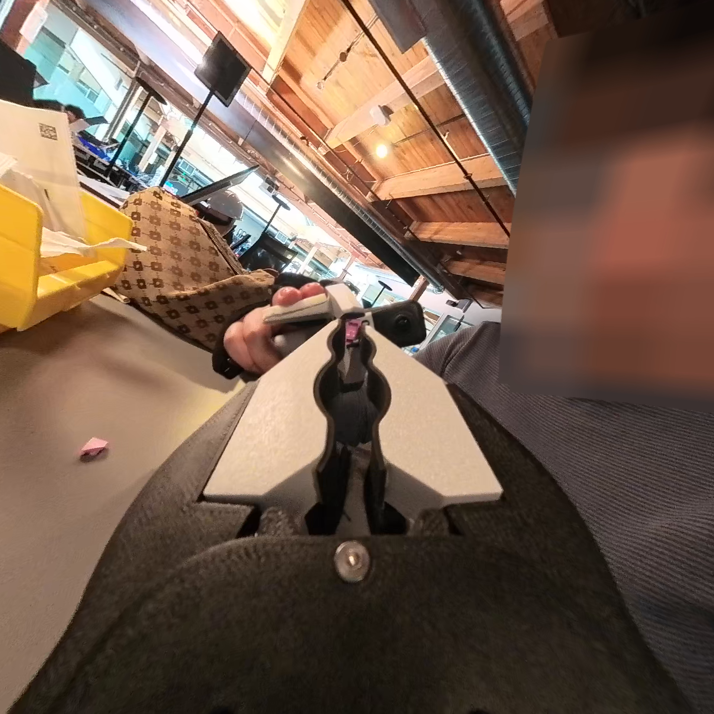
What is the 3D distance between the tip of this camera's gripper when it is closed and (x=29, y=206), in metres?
0.190

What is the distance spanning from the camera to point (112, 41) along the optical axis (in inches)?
177.88

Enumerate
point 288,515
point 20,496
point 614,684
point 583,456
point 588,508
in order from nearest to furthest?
point 614,684, point 288,515, point 20,496, point 588,508, point 583,456

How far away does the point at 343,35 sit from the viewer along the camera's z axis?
3.325 meters

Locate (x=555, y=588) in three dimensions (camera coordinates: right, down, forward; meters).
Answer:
(0.032, 0.037, 0.048)

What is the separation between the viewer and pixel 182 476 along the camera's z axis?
0.067 m

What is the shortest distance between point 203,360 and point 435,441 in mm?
376

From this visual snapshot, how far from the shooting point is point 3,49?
1.316m

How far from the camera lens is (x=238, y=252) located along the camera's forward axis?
2773 mm

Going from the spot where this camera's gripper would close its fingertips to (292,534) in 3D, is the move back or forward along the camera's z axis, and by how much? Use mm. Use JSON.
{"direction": "back", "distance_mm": 95}

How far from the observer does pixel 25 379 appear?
190 millimetres

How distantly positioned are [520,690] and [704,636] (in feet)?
0.875

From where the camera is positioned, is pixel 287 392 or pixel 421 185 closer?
pixel 287 392

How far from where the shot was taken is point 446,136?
3.733 meters

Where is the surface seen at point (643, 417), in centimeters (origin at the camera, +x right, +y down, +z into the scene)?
(24.6, 5.2, 25.7)

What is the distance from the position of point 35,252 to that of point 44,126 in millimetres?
210

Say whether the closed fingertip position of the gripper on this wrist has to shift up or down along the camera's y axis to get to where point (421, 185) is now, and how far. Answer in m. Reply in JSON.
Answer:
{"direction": "up", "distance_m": 2.580}

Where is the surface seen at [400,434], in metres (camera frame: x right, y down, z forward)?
(0.011, 0.020, 0.078)

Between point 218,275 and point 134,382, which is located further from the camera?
point 218,275

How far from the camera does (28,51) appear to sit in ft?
12.801

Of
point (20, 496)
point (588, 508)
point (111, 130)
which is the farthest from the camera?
point (111, 130)

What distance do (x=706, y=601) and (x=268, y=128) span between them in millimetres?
6030

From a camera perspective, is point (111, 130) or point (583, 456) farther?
point (111, 130)

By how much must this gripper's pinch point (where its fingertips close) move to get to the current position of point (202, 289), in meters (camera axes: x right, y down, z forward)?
(-0.228, -0.085, 0.288)

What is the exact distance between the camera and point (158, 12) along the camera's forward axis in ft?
12.283

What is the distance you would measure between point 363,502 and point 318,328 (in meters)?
0.190

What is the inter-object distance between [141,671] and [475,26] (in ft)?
8.811
